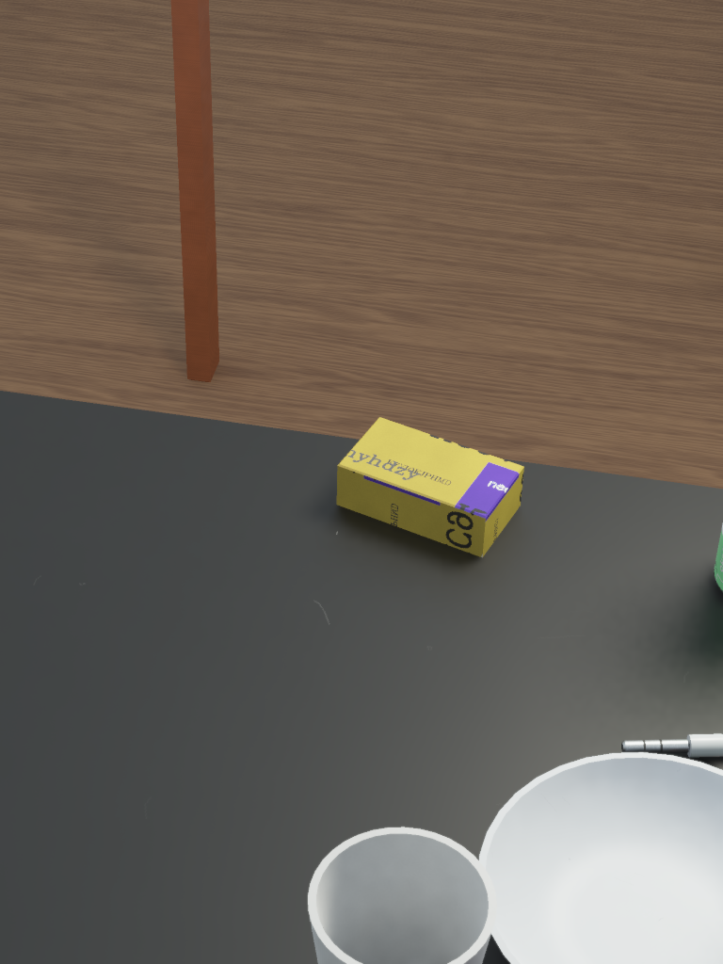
Q1. how far away is the plug at (679, 746) from the camera in this shot
(A) 0.859 meters (B) 4.079 meters (C) 8.886 meters (D) 1.872 meters
A1. A

Q2. is the box at (429, 486) nearer to camera compared to the point at (635, 891)
(A) Yes (B) No
A2. B

Q3. I'd like the distance from the camera to the point at (503, 828).
(A) 0.556 meters (B) 0.388 meters (C) 0.796 meters
A3. C

Q4. Which one is deeper in the image, the point at (493, 443) or the point at (514, 873)?
(A) the point at (514, 873) (B) the point at (493, 443)
A4. B

Q5. If I'm looking through this camera, how far away is the point at (648, 284)?
(A) 2.818 meters (B) 6.074 meters
A5. A

